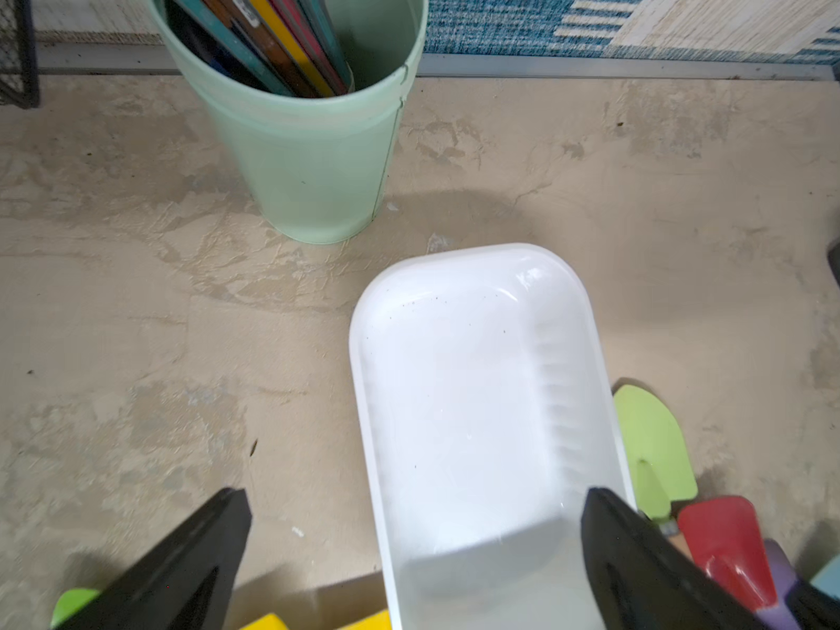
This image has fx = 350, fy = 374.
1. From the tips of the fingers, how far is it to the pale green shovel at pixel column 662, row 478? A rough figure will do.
roughly 31 centimetres
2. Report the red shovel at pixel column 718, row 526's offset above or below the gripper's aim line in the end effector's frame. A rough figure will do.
down by 20 centimetres
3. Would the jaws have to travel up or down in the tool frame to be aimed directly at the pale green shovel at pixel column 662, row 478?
down
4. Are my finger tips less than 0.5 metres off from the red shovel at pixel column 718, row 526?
yep
